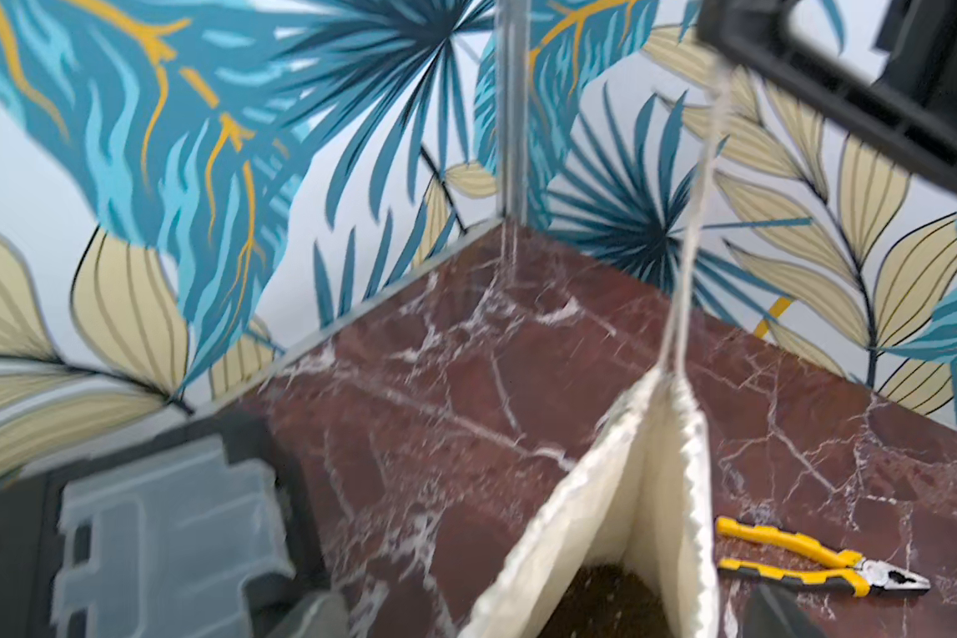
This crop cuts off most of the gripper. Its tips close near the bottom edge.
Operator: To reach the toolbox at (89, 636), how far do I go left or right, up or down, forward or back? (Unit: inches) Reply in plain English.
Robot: 8.3 inches left, 6.4 inches down and 4.0 inches forward to reach the toolbox at (89, 636).
